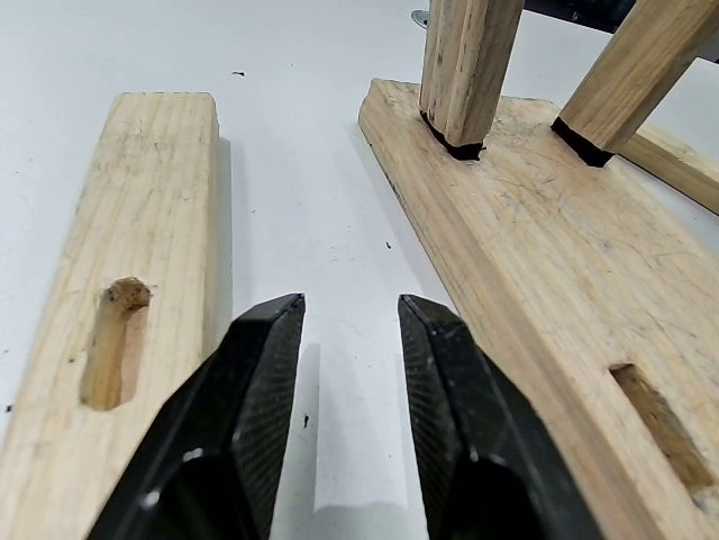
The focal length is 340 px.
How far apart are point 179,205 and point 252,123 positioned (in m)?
0.087

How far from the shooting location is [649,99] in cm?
16.6

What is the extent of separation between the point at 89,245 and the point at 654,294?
0.191 meters

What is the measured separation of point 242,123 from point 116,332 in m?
0.124

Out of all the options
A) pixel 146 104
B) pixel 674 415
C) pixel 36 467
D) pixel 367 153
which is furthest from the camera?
pixel 367 153

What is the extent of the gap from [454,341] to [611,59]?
196mm

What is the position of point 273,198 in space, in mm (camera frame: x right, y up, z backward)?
(-37, 39, -147)

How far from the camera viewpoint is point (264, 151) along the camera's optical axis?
0.162 m

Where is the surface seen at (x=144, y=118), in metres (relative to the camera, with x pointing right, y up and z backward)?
(-0.079, 0.062, -0.124)

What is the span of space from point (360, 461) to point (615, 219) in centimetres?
15.5

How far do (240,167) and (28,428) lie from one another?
0.119 meters

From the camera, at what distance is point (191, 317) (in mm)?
88

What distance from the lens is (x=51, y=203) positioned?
118mm

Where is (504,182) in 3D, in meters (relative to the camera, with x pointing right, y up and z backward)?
(0.064, 0.047, -0.150)

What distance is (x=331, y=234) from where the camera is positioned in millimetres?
144

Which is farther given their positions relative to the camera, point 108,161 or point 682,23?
point 682,23

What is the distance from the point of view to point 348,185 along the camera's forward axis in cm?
16.5

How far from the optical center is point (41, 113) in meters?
0.139

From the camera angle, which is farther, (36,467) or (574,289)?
(574,289)

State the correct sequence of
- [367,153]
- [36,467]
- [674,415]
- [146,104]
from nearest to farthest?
[36,467] → [674,415] → [146,104] → [367,153]

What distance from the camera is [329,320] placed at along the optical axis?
0.122m

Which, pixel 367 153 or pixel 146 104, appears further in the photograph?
pixel 367 153

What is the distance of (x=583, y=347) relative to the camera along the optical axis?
0.346 ft
